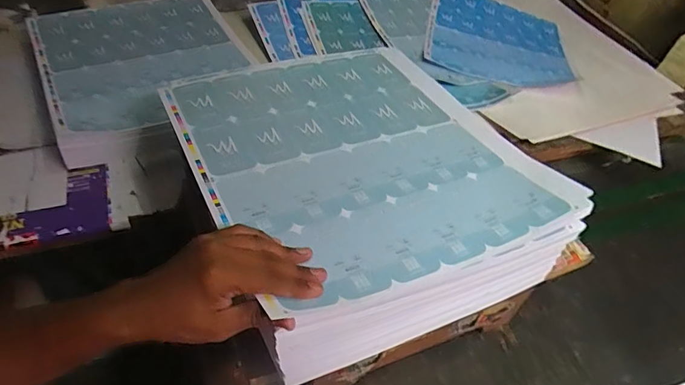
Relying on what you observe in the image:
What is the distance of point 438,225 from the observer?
18.69 inches

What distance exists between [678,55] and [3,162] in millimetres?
1430

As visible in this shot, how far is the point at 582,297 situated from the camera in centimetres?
79.6

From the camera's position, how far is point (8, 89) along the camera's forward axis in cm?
82.0

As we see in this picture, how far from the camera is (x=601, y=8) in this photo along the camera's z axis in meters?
1.442

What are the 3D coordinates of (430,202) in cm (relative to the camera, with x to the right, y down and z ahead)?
(9.2, 1.0, 49.8)

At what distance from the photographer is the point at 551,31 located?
4.108ft

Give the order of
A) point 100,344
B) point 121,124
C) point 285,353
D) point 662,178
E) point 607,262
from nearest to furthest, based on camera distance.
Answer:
point 100,344, point 285,353, point 121,124, point 607,262, point 662,178

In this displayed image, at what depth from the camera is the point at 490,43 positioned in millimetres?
1139

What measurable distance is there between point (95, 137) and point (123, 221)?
0.466 ft

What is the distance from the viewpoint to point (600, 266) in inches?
33.18

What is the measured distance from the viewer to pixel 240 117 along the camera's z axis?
1.879 ft

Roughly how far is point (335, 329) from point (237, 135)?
0.255m

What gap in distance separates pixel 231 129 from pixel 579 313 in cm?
62.5

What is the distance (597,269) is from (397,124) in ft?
1.612

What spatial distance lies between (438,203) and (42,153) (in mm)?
633

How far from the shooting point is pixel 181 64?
2.738 ft

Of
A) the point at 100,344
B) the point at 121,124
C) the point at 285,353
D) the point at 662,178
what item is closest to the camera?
the point at 100,344

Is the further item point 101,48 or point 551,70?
point 551,70

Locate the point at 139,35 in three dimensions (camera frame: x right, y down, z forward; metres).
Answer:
(-0.413, -0.318, 0.899)

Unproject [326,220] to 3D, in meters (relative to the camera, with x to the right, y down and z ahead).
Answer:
(-0.017, 0.028, 0.461)

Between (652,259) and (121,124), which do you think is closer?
(121,124)

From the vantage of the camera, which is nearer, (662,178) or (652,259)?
(652,259)
